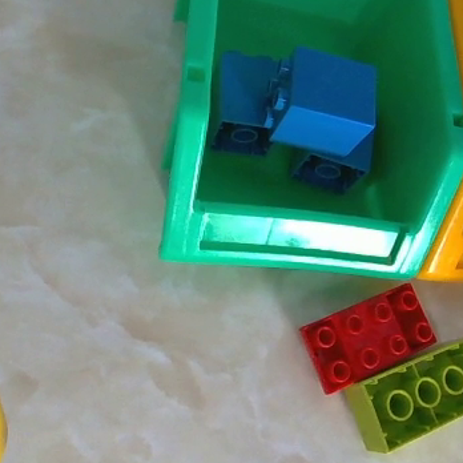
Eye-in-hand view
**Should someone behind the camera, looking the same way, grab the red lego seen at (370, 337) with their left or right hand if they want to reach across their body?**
Left

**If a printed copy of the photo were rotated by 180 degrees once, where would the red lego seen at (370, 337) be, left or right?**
Left

